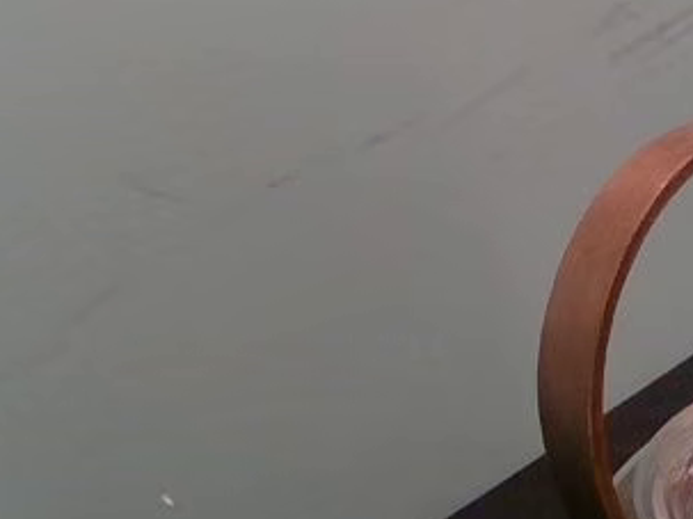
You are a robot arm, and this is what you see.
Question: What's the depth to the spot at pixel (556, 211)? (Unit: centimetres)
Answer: 43.0 centimetres, roughly.

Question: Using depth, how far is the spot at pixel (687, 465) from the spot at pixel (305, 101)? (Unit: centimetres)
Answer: Approximately 22.7 centimetres.

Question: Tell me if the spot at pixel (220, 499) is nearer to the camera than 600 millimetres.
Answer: Yes.

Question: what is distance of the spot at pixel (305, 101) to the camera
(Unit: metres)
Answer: I'd estimate 0.393 metres.

